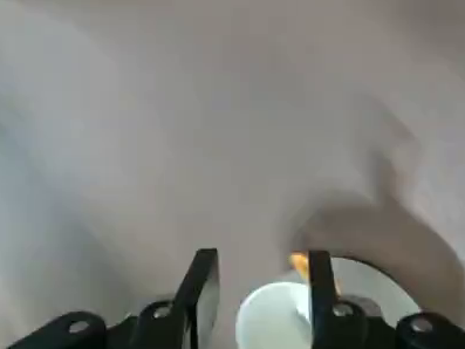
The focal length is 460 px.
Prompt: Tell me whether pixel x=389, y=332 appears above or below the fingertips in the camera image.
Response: below

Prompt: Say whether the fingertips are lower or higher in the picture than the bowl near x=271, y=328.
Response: higher

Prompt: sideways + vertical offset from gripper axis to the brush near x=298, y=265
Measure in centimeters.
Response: right by 1.3, down by 3.9

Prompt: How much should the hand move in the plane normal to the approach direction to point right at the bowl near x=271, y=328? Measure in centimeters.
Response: left by 0.3, down by 9.3

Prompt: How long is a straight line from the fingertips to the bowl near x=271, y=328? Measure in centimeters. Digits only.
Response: 14.7

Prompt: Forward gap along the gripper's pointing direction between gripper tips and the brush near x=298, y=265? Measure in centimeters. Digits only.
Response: 8.7

